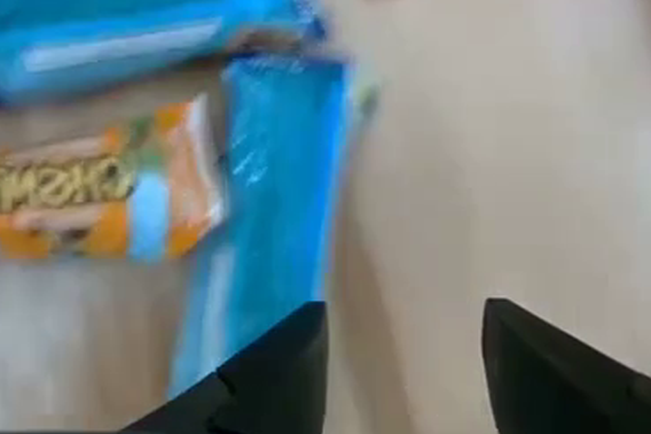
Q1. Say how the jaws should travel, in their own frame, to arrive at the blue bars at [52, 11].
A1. 0.081 meters left, 0.058 meters up and 0.045 meters forward

